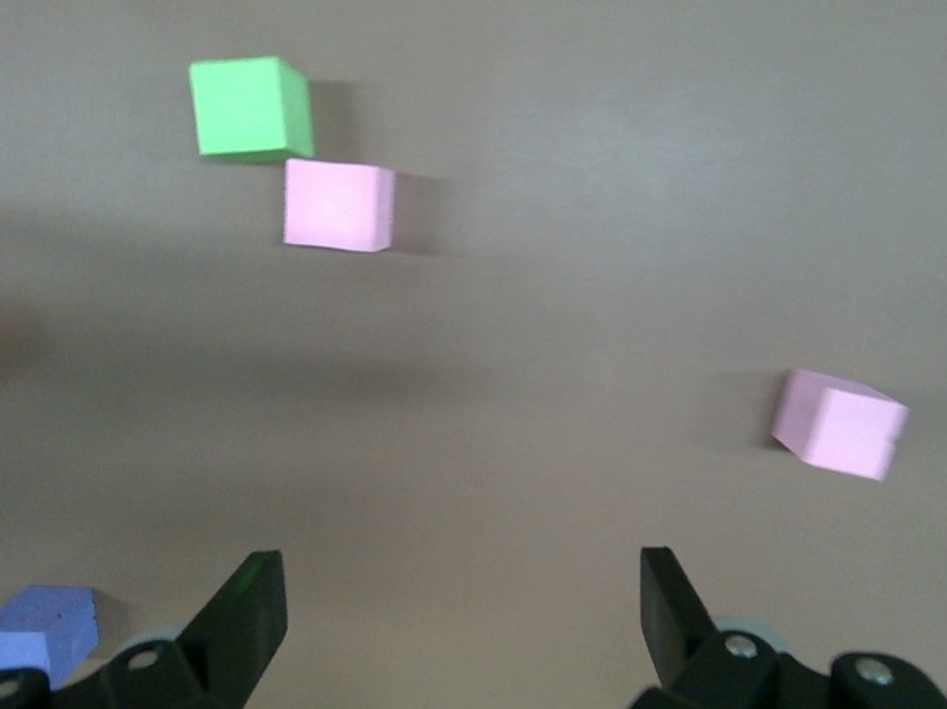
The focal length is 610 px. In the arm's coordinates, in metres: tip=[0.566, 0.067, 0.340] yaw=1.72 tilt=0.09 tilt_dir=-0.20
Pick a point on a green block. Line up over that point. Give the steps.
Green block: at (252, 102)
Where the gripper would land: (499, 326)
Offset right in the image: about -0.165 m
Offset up in the image: about 0.167 m
Image right, in the arm's axes = (cos(yaw), sin(yaw)) = (cos(1.72), sin(1.72)) = (-0.149, 0.989)
Image up, in the arm's axes = (-sin(yaw), cos(yaw)) = (-0.989, -0.149)
Move = offset right * image right + offset up * image up = -0.165 * (-0.149, 0.989) + 0.167 * (-0.989, -0.149) = (-0.141, -0.188) m
Goal = tip + move = (0.566, 0.067) + (-0.141, -0.188) = (0.425, -0.121) m
Distance to move = sqrt((-0.141)^2 + (-0.188)^2) = 0.235 m
Lined up already (within 0.02 m)? 0.235 >= 0.02, so no
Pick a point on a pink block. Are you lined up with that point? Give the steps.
Pink block: at (836, 423)
Where the gripper would land: (499, 326)
Offset right in the image: about 0.253 m
Offset up in the image: about -0.064 m
Image right, in the arm's axes = (cos(yaw), sin(yaw)) = (cos(1.72), sin(1.72)) = (-0.149, 0.989)
Image up, in the arm's axes = (-sin(yaw), cos(yaw)) = (-0.989, -0.149)
Move = offset right * image right + offset up * image up = 0.253 * (-0.149, 0.989) + (-0.064) * (-0.989, -0.149) = (0.026, 0.260) m
Goal = tip + move = (0.566, 0.067) + (0.026, 0.260) = (0.592, 0.327) m
Distance to move = sqrt(0.026^2 + 0.260^2) = 0.261 m
Lined up (within 0.02 m)? 0.261 >= 0.02, so no
